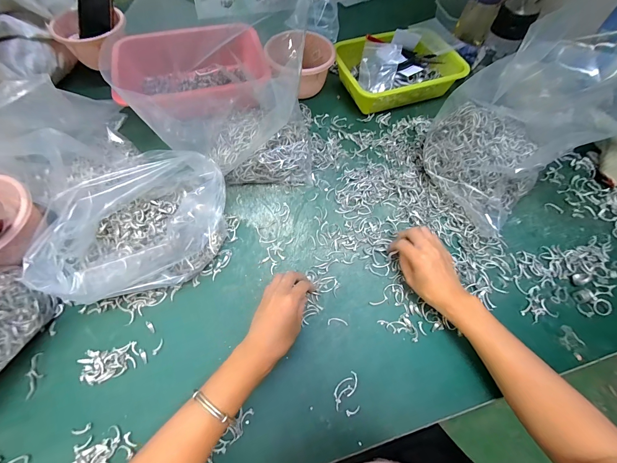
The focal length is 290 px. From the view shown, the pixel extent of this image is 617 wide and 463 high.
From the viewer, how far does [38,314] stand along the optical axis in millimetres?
383

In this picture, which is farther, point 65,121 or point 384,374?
point 65,121

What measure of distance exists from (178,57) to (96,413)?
73.4cm

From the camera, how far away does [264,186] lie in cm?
55.0

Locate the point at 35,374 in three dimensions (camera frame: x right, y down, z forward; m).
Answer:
(-0.361, 0.189, 0.382)

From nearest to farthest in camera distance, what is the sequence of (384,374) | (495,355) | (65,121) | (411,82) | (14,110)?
(495,355), (384,374), (14,110), (65,121), (411,82)

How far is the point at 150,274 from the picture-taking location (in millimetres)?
406

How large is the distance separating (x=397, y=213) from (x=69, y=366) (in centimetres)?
54.4

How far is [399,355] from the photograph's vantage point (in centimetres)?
40.5

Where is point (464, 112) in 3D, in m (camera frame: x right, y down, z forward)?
(0.276, -0.211, 0.513)

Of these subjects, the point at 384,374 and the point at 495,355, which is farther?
the point at 384,374

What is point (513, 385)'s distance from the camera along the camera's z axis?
0.340 m

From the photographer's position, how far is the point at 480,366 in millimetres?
391

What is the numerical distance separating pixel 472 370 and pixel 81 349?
538 millimetres

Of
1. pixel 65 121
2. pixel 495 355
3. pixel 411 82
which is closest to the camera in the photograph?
pixel 495 355

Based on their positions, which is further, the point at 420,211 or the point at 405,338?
the point at 420,211

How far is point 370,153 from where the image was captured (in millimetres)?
594

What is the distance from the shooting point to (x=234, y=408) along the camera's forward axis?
31.4 cm

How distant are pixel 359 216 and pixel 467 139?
9.02 inches

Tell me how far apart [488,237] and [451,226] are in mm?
60

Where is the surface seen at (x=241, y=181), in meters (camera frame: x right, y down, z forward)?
(-0.122, -0.091, 0.526)

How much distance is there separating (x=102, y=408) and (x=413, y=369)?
1.337ft

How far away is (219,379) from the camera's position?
1.067 feet
